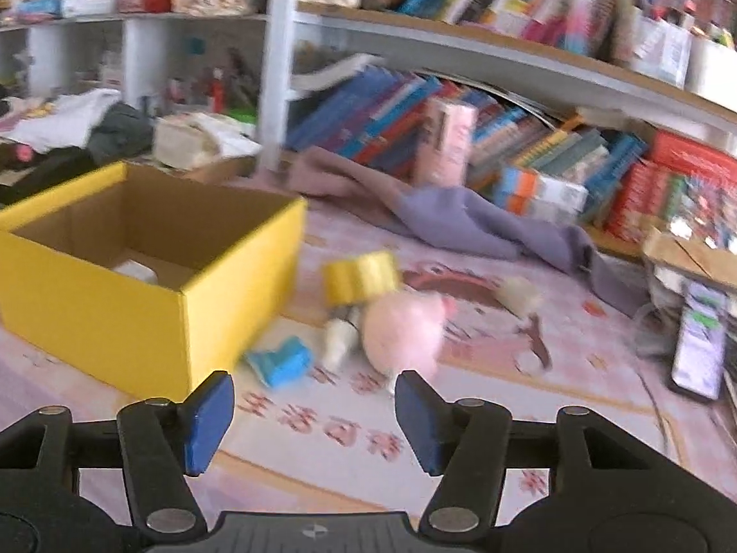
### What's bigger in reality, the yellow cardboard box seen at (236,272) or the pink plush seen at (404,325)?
yellow cardboard box

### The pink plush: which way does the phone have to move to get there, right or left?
left

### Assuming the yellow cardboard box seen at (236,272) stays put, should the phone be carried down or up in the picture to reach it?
up

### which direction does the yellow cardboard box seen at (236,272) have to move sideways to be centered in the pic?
right

